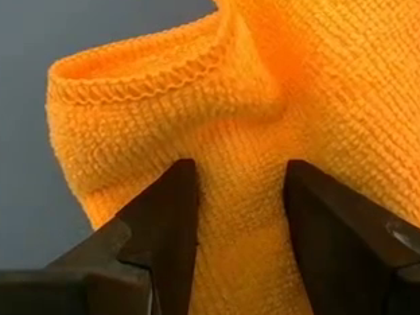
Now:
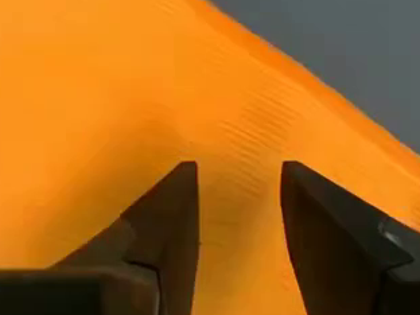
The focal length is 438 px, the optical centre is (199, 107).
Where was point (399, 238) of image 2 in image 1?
on the gripper
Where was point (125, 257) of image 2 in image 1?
on the gripper
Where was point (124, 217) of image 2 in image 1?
on the gripper
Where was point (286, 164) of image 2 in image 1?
on the gripper
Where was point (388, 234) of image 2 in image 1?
on the gripper
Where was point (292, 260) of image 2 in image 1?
on the gripper
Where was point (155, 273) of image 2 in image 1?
on the gripper
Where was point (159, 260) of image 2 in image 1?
on the gripper
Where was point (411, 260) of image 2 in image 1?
on the gripper
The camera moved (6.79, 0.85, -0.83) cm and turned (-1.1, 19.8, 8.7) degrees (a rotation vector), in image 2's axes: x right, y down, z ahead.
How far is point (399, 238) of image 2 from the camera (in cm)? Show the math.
Match in image 1: it moves with the camera, so can't triangulate
Estimated depth ≈ 6.6 cm
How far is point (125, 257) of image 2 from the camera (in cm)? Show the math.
Match in image 1: it moves with the camera, so can't triangulate
Estimated depth ≈ 6.2 cm
